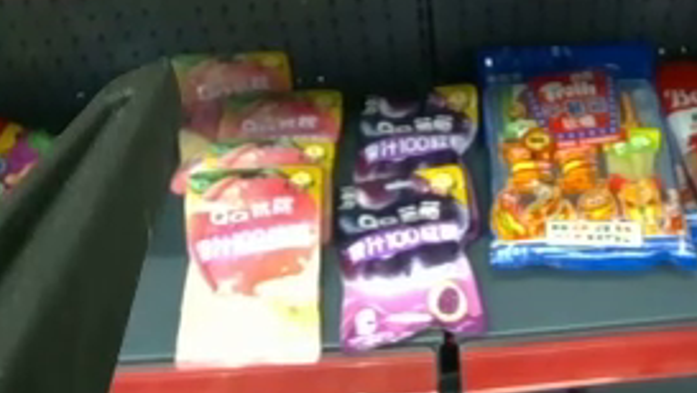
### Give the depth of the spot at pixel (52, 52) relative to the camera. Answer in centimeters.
87 cm, roughly.

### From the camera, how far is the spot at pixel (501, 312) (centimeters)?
Maybe 67 cm.

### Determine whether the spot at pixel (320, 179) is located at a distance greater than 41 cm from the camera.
yep

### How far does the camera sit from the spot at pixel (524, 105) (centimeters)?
Approximately 76 cm.

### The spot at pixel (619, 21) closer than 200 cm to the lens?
yep

